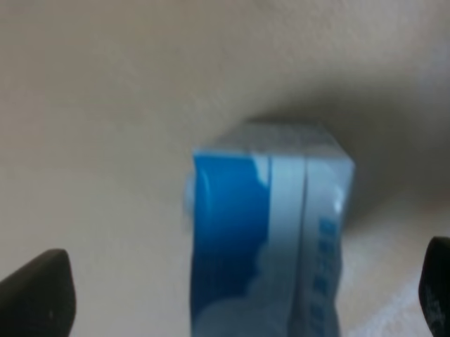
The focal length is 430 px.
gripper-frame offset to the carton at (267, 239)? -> It's 0.007 metres to the right, 0.017 metres up and 0.008 metres back.
